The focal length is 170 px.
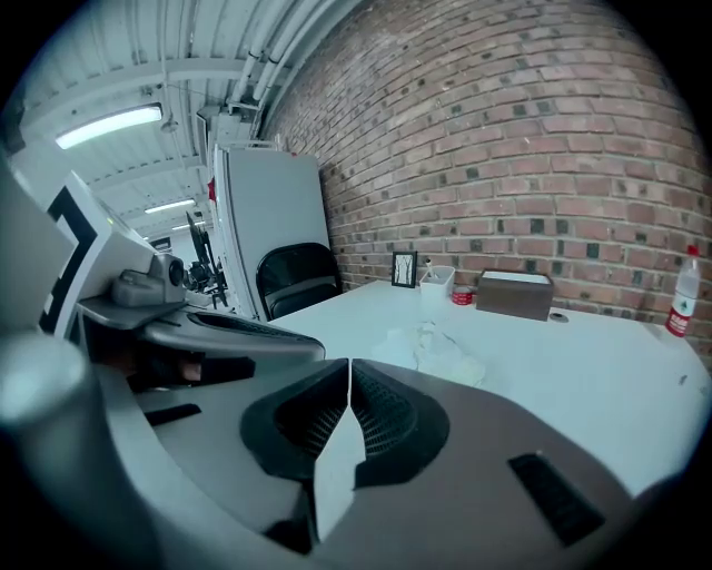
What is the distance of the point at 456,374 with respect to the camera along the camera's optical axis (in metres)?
0.183

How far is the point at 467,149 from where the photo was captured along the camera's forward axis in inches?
15.41

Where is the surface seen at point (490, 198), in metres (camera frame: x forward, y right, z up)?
(0.400, 0.413, 0.250)

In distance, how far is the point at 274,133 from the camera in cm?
133.9

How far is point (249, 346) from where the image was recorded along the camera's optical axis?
0.071 meters

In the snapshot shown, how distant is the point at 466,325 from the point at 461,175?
465 millimetres

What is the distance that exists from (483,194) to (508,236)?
151 millimetres

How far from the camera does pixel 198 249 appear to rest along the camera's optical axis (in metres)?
2.007

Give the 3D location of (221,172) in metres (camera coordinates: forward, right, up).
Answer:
(0.550, -0.586, 0.482)

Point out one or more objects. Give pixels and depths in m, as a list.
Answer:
- pack (434, 343): 0.227 m

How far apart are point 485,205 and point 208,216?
439.8 cm

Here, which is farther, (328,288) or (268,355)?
(328,288)

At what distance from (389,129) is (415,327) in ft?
2.510

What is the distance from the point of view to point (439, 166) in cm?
47.8

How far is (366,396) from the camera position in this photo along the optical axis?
0.083 metres

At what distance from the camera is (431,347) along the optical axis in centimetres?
21.9

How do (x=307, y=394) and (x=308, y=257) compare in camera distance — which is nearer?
(x=307, y=394)

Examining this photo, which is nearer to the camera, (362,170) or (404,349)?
(404,349)
